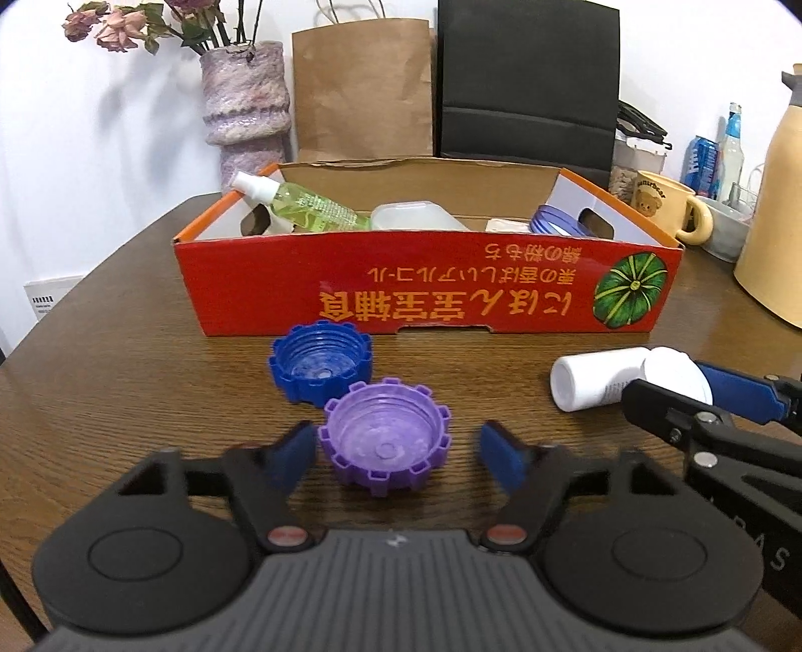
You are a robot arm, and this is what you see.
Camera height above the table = 14 centimetres
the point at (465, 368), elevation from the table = 0 centimetres
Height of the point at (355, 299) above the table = 3 centimetres
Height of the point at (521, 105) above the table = 14 centimetres
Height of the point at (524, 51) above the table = 22 centimetres
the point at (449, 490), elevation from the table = 0 centimetres
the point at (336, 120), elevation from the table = 11 centimetres
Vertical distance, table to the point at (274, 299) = 3 centimetres
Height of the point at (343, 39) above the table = 24 centimetres
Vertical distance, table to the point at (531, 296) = 3 centimetres
